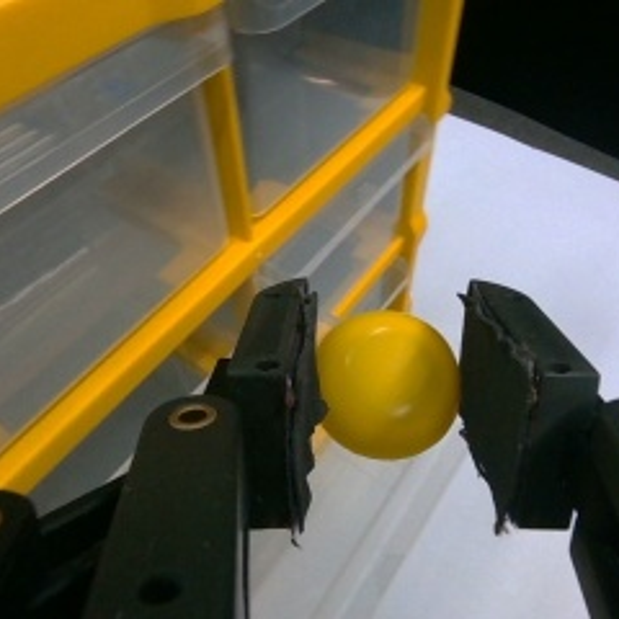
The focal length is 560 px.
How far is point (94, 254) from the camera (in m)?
0.14
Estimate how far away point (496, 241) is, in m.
0.49
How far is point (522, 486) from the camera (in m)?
0.08
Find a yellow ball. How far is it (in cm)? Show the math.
Position in the image: (388, 385)
Opposite edges: (388, 310), (388, 460)
Size in the image = 460 − 310 = 150 px
Actual size ≈ 2.4 cm
Depth = focal length × actual size / size in the image = 560 × 2.4 / 150 = 9.0 cm
